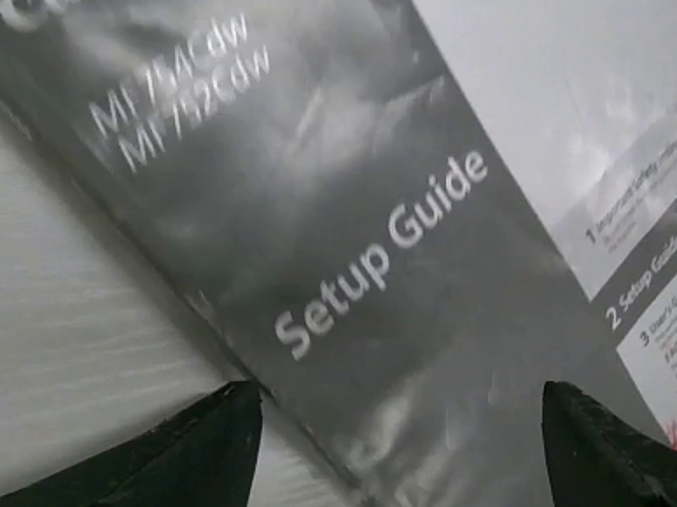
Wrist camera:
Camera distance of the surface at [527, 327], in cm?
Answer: about 18.2 centimetres
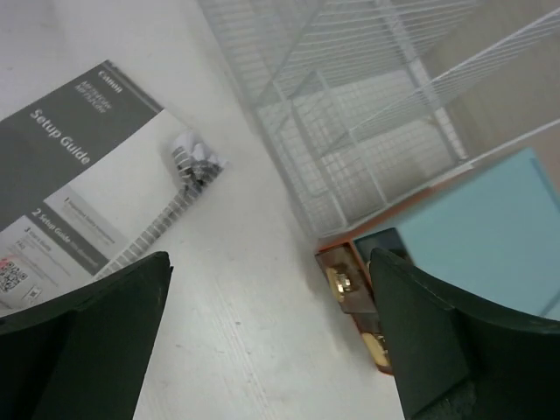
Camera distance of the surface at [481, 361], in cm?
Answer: about 6.7 centimetres
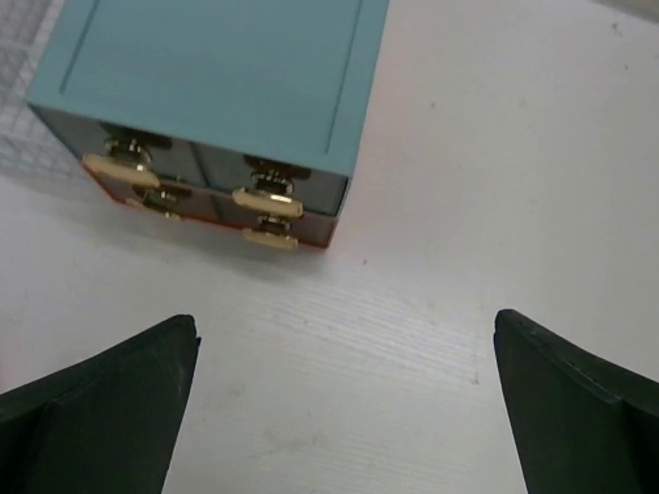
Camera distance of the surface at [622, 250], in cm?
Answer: about 42.5 centimetres
